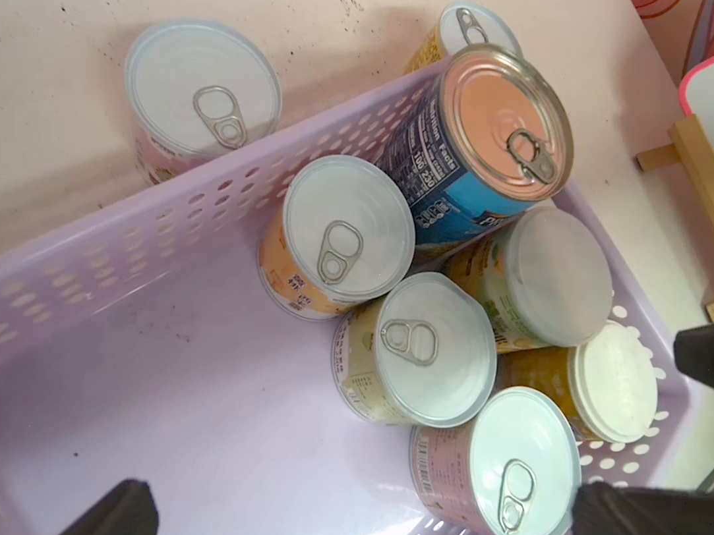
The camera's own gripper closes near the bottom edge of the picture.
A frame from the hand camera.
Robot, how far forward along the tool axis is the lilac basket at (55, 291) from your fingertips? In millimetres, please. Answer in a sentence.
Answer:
Moving straight along its axis, the tool tip reaches the level of the lilac basket at (55, 291) after 94 mm.
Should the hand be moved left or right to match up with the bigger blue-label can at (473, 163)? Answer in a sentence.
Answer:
In this image, the bigger blue-label can at (473, 163) sits on the gripper's right.
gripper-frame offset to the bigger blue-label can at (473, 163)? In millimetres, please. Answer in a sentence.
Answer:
The TCP reaches the bigger blue-label can at (473, 163) after a tool-frame translation of 54 mm to the right, 29 mm up and 146 mm forward.
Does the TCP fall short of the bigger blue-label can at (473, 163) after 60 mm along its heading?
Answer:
yes
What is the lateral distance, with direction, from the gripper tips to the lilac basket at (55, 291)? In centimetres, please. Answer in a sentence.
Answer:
To line the gripper up with the lilac basket at (55, 291), it needs to move 12.6 cm to the left.
